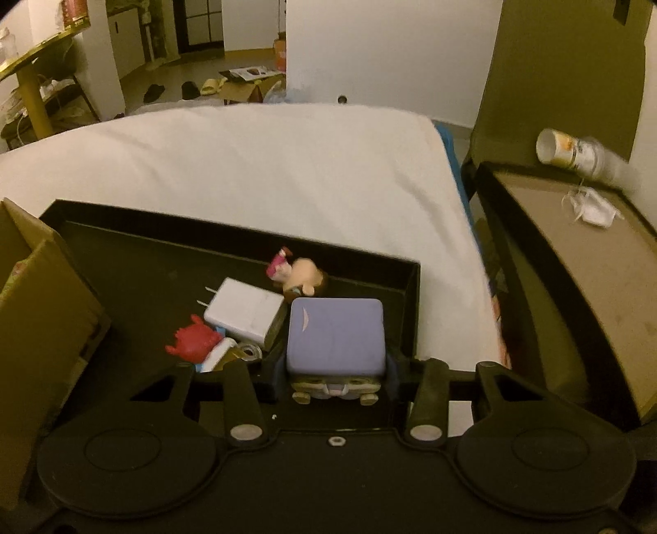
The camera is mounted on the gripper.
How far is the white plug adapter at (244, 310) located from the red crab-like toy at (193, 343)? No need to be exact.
42 mm.
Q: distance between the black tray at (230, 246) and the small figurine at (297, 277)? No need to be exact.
80 mm.
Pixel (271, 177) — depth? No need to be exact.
316 mm.
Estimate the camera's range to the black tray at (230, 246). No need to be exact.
247 mm.
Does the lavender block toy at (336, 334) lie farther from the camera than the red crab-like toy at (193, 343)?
No.
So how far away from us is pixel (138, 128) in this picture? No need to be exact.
404 mm.
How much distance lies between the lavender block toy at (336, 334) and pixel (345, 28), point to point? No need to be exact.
1405 mm.
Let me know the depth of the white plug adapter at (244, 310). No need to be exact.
200 mm.
